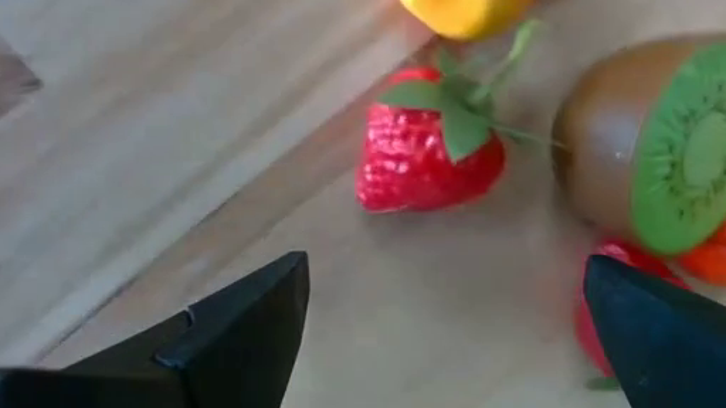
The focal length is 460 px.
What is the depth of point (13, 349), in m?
0.10
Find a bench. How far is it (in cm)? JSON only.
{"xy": [118, 122], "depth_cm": 10.3}
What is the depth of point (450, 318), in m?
0.12
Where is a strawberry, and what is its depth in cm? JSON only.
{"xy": [421, 157], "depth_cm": 9.1}
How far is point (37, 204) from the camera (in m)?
0.10
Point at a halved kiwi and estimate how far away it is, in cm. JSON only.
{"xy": [671, 136], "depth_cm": 8.9}
